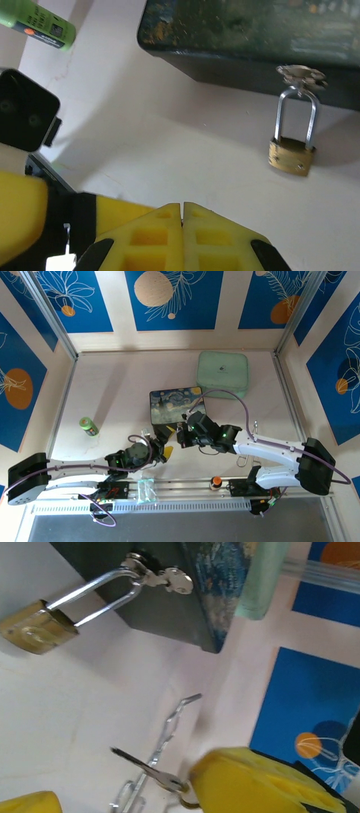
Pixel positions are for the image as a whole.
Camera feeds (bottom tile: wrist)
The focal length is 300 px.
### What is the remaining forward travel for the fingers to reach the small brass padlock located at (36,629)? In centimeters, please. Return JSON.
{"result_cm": 7.8}

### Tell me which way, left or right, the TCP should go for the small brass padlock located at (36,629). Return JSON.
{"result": "left"}

